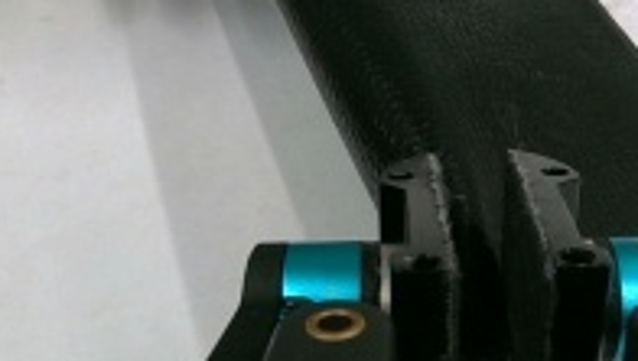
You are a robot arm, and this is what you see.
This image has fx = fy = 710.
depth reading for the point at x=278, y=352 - 0.07m.
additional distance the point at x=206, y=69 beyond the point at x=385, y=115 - 0.08m.
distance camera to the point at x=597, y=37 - 0.17m.
